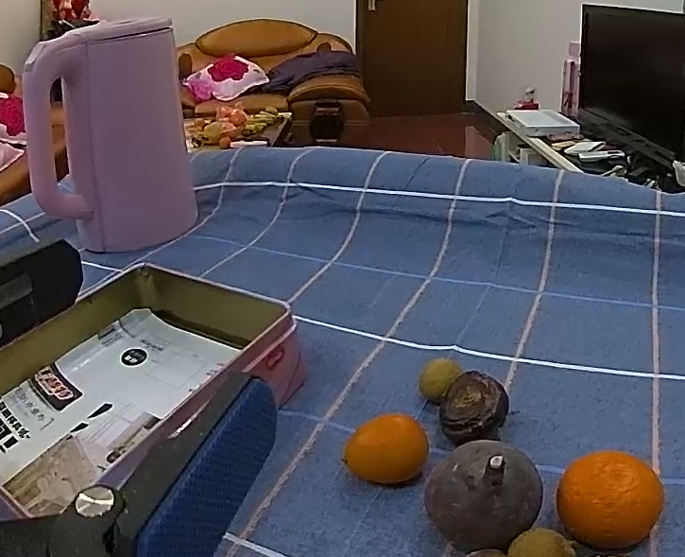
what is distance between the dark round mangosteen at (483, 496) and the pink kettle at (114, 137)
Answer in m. Roughly 0.458 metres in a straight line.
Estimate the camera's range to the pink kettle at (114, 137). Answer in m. The camera is 0.515 metres from the pink kettle at (114, 137).
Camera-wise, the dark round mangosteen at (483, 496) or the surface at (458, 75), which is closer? The dark round mangosteen at (483, 496), by the look of it.
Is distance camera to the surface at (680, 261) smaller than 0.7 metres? Yes
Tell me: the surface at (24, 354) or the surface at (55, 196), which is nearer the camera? It's the surface at (24, 354).
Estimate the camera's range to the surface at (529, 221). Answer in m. Roughly 0.462 metres from the viewpoint.
